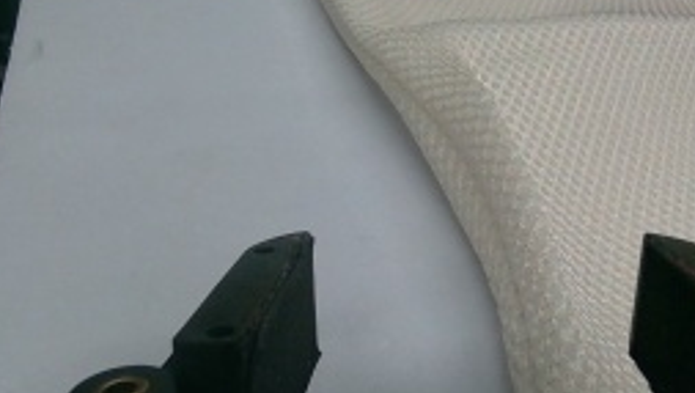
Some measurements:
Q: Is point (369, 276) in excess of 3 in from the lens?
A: yes
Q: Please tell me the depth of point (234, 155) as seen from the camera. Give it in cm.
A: 18.7 cm
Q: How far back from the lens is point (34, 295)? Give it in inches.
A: 5.8 in
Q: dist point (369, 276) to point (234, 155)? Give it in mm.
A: 61 mm
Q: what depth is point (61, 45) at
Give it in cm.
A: 22.7 cm
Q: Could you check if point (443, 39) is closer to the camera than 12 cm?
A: no
